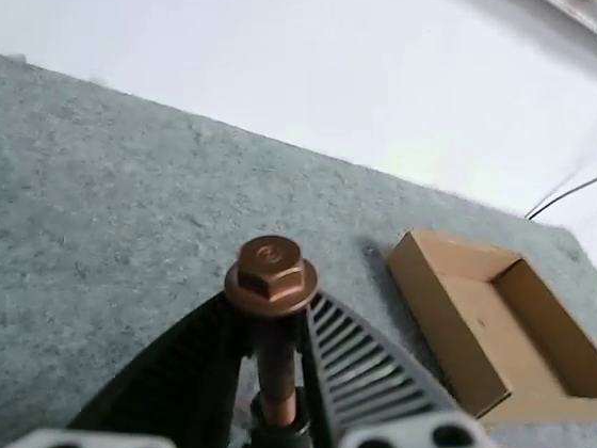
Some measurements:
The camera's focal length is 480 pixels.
I'm wondering how far the copper-coloured bolt at (272, 275) is from the point at (154, 325). (Unit: inches) Best guess: 6.8 inches.
The copper-coloured bolt at (272, 275): more than 9 inches from the lens or not? True or false? False
Depth-wise, the point at (243, 134) or the point at (65, 60): which comes first? Closer: the point at (65, 60)
